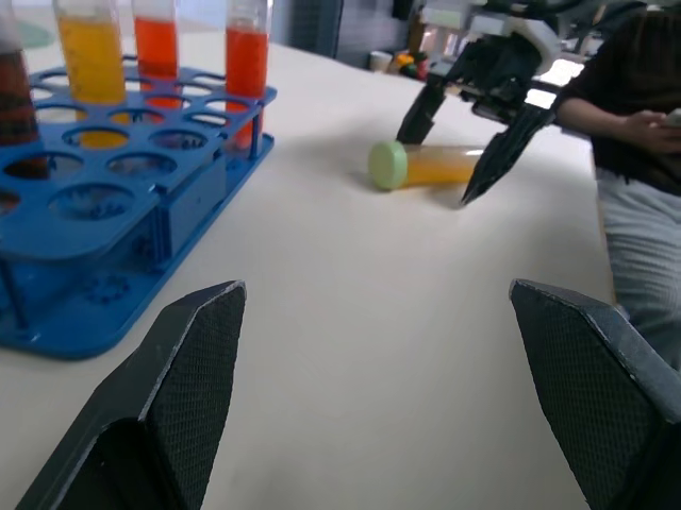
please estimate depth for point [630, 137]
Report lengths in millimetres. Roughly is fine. It's roughly 922 mm from the lens.
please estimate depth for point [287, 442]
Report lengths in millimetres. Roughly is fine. It's roughly 137 mm from the lens.
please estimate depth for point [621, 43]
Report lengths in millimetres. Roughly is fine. It's roughly 959 mm from the lens.
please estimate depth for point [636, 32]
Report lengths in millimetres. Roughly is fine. It's roughly 937 mm from the lens.
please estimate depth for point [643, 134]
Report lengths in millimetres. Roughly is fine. It's roughly 904 mm from the lens.
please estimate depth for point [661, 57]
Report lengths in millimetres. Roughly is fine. It's roughly 925 mm from the lens.
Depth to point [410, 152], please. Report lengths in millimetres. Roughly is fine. I'd say 315 mm.
